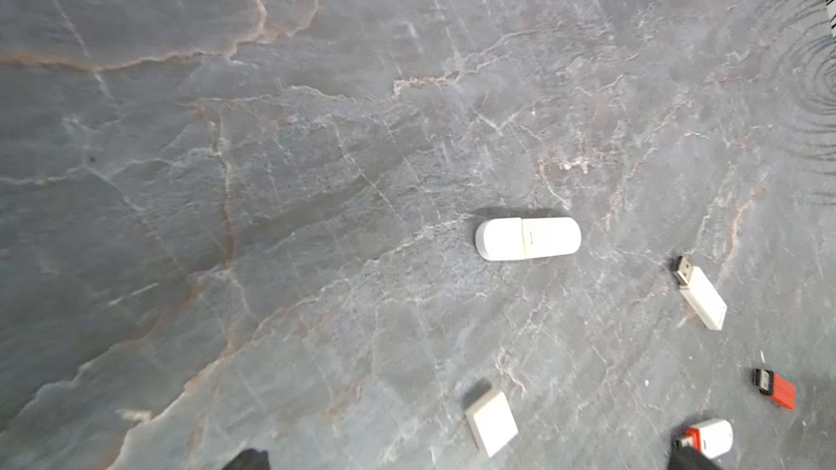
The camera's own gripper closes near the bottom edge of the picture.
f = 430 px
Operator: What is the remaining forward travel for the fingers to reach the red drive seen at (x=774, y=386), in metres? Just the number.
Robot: 0.16
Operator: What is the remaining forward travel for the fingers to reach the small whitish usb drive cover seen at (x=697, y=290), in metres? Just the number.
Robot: 0.16
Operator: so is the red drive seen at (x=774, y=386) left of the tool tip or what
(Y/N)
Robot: N
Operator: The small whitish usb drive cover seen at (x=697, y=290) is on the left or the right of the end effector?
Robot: right
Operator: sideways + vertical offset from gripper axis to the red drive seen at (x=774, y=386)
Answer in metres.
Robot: right by 0.22; down by 0.15
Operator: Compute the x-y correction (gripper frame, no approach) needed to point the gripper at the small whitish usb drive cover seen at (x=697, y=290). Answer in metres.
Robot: right by 0.14; down by 0.07
